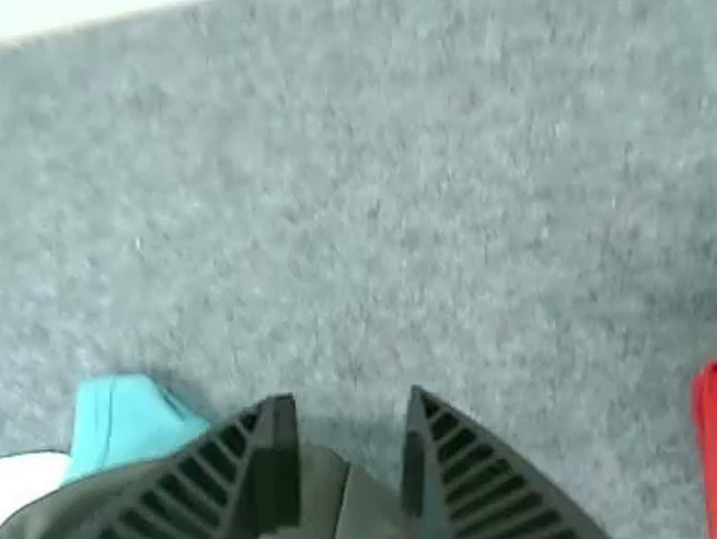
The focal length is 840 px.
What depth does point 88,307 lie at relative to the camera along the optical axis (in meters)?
0.382

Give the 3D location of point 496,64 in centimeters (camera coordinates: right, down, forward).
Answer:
(5.6, -8.4, 34.4)

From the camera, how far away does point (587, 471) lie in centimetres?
27.8

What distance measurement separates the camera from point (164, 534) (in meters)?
0.099

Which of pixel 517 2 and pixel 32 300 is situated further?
pixel 32 300

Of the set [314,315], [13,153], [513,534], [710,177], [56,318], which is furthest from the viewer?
[13,153]

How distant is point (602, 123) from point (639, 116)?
0.044 ft

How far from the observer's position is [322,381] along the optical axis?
325 millimetres

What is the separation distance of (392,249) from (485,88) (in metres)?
0.077

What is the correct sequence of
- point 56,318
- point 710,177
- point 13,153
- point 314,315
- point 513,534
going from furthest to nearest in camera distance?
point 13,153 → point 56,318 → point 314,315 → point 710,177 → point 513,534

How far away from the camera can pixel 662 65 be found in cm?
31.7

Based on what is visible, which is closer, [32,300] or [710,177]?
[710,177]

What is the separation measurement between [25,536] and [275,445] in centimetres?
20.2

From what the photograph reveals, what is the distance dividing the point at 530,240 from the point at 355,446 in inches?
3.96

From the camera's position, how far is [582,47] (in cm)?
33.2

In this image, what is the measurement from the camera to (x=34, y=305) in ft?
1.295

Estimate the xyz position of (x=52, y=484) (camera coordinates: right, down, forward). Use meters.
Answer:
(-0.130, 0.091, 0.355)

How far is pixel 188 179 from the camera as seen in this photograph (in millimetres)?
385

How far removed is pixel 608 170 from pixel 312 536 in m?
0.168

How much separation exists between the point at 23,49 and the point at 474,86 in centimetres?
26.3

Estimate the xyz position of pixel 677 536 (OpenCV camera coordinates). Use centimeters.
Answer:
(9.9, 8.3, 26.3)

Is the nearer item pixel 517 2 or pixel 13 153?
pixel 517 2

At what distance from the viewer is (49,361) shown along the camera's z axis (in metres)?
0.380
